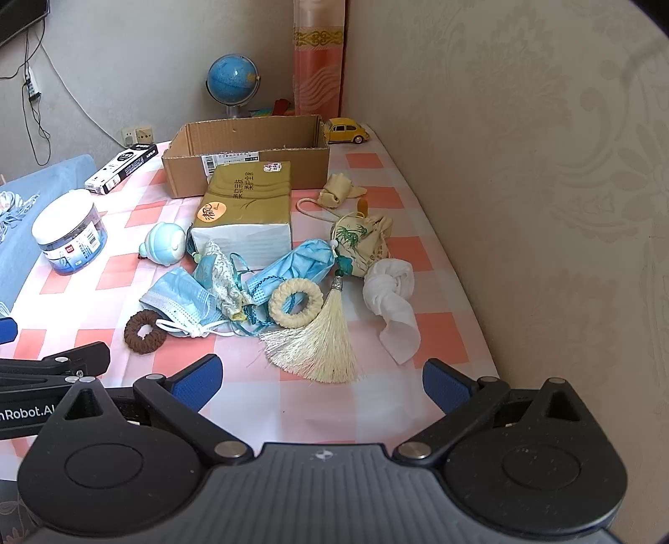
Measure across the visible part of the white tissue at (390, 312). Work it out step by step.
True size ≈ 9.2 cm
Edges: (385, 259), (396, 361)
Size in pixels = sqrt((396 - 385)^2 + (361 - 259)^2) = 103 px
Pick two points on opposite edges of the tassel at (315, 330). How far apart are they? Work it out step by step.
True size ≈ 7.2 cm
Edges: (262, 340), (346, 325)
Size in pixels = sqrt((346 - 262)^2 + (340 - 325)^2) = 85 px
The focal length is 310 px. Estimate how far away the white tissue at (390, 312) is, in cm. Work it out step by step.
Depth = focal length * true size / size in pixels = 310 * 9.2 / 103 = 27.7 cm
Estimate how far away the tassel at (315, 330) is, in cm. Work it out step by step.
Depth = focal length * true size / size in pixels = 310 * 7.2 / 85 = 26.3 cm
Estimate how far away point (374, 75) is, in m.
0.55
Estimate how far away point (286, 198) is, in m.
0.30
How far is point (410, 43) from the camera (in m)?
0.36
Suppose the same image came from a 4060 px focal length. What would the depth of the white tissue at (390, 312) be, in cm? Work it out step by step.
Depth = focal length * true size / size in pixels = 4060 * 9.2 / 103 = 362.6 cm
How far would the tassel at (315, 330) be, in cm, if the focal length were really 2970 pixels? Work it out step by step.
Depth = focal length * true size / size in pixels = 2970 * 7.2 / 85 = 251.6 cm
